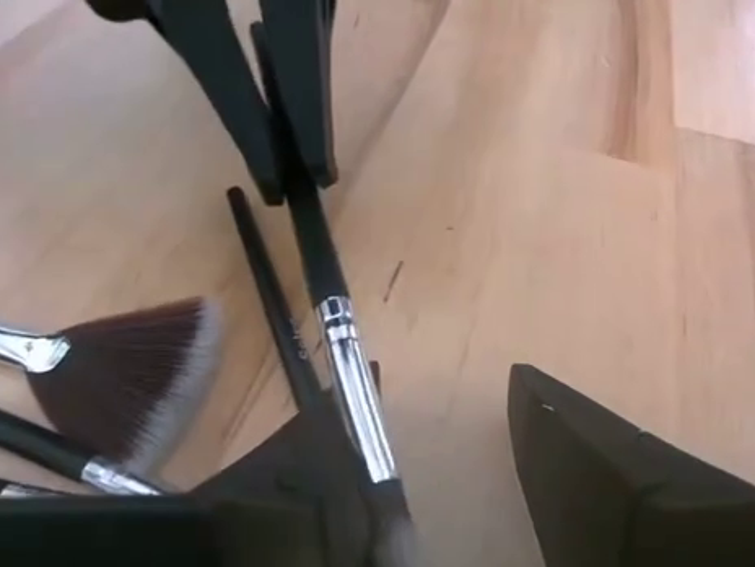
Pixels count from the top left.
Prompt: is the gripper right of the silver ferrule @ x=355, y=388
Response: yes

